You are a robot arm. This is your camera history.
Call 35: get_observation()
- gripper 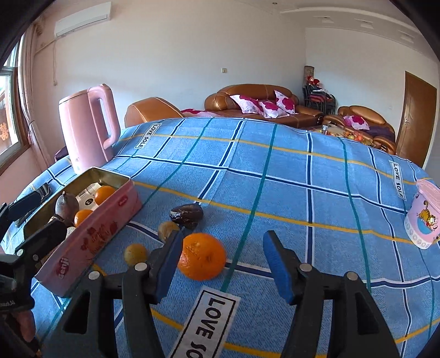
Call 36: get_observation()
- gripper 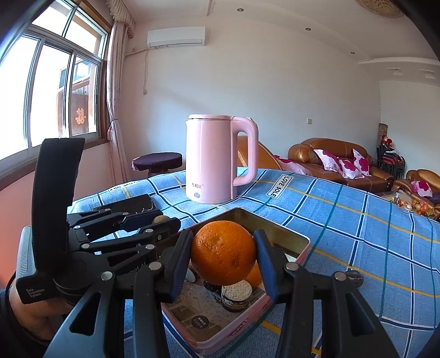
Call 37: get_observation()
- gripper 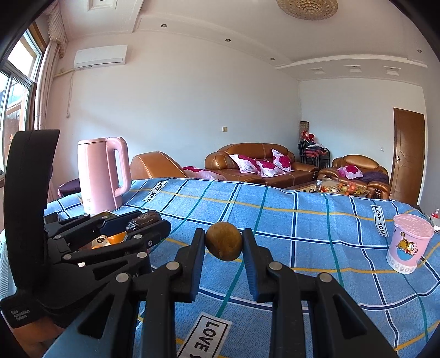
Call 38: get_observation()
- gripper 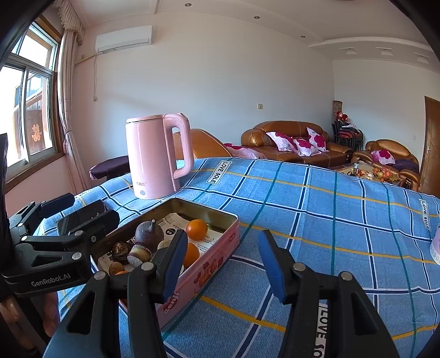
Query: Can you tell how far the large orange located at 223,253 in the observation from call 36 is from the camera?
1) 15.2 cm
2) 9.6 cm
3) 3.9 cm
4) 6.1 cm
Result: 2
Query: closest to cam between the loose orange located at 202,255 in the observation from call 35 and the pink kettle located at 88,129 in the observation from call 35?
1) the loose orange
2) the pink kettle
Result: 1
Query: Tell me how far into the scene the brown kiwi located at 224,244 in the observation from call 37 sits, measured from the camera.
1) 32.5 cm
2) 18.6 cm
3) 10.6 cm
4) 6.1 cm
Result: 3
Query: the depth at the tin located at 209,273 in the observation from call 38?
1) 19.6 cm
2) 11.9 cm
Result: 1
